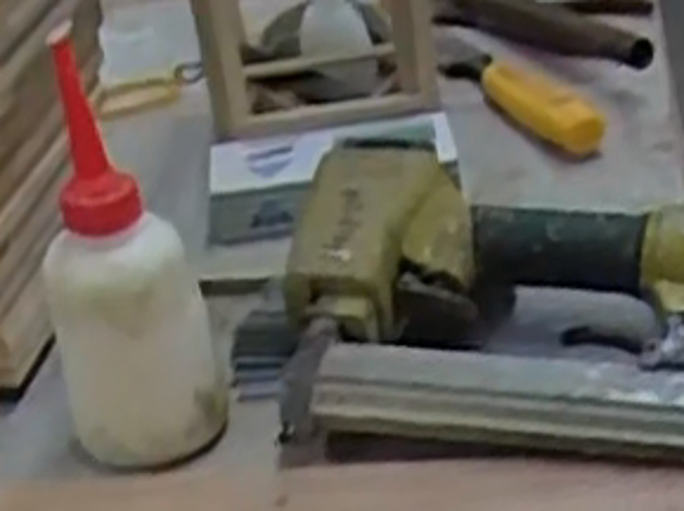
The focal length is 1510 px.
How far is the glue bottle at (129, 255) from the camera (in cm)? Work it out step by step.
Opposite edges: (66, 25), (161, 467)
Actual size ≈ 17.6 cm
Apparent size = √((161 - 66)² + (467 - 25)²) = 452 px
Distance from the camera = focal length × actual size / apparent size = 1510 × 17.6 / 452 = 58.8 cm
